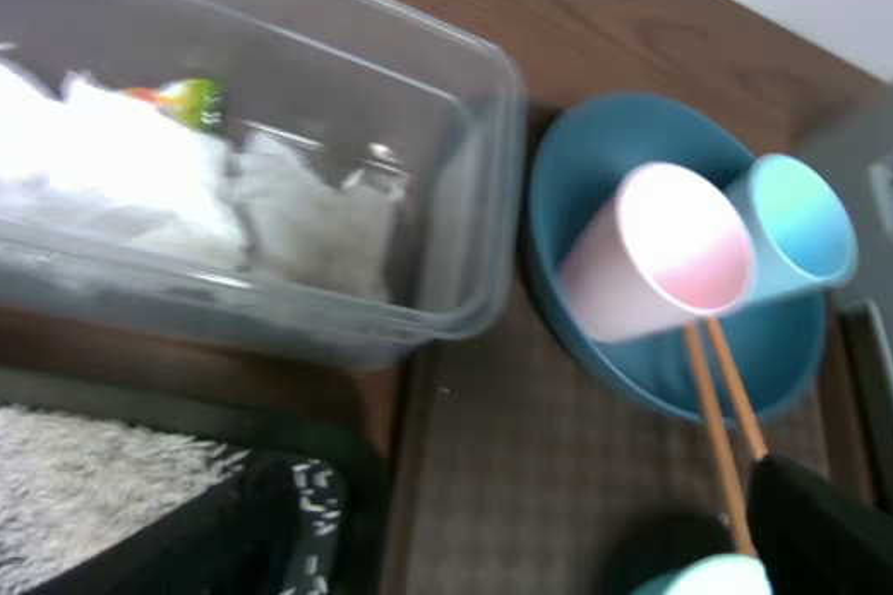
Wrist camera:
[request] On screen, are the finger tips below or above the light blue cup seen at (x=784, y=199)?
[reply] In the frame, the finger tips are below the light blue cup seen at (x=784, y=199).
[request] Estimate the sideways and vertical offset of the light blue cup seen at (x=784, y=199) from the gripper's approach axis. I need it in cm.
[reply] In gripper coordinates, pointing the fingers straight at the light blue cup seen at (x=784, y=199) calls for a shift of 15.6 centimetres to the right and 2.5 centimetres down.
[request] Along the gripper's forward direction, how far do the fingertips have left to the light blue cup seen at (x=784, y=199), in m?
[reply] It's 0.246 metres.
